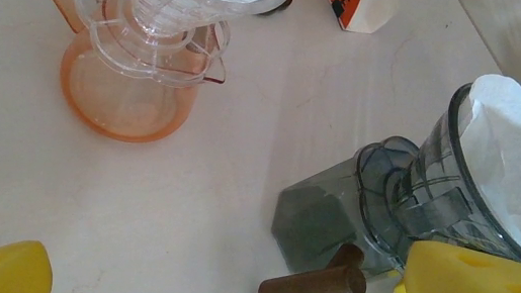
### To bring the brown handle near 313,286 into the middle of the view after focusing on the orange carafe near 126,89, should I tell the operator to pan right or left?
right

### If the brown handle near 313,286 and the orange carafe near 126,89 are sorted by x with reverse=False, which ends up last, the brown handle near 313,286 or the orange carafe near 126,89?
the brown handle

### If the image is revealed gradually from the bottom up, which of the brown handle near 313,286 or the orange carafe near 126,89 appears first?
the brown handle

